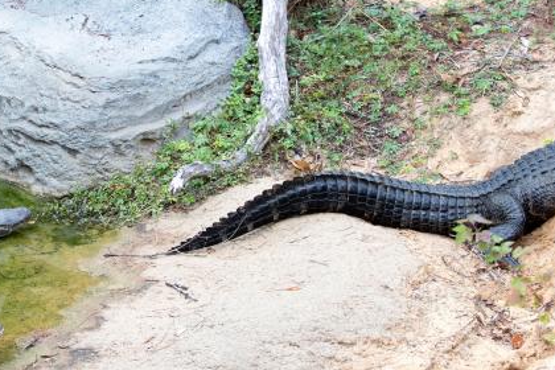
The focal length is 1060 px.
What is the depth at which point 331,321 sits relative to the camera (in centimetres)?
487

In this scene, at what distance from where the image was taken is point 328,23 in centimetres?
725

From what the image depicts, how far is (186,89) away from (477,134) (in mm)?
1746

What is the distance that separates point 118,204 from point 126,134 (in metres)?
0.45

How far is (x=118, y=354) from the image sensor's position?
4.89 metres

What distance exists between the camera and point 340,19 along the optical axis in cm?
722

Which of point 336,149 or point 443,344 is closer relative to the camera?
point 443,344

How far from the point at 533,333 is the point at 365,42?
2.75 m

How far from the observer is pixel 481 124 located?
6.44 meters

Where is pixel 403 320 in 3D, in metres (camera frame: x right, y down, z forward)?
(0.56, 0.60, 4.94)

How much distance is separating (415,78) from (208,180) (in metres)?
1.51

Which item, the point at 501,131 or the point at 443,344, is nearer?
the point at 443,344

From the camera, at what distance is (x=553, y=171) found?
5.77 meters

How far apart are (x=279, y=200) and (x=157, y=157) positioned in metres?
1.00

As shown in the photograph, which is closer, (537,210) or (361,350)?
(361,350)

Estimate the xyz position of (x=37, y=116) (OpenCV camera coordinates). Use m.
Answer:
(-1.47, -0.41, 6.39)

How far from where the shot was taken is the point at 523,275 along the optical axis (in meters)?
5.45

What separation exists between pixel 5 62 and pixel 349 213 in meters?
2.41

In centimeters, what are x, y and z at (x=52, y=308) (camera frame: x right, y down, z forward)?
(-116, 64, 545)

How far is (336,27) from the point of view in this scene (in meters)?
7.16

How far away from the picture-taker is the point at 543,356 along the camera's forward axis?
4612 mm
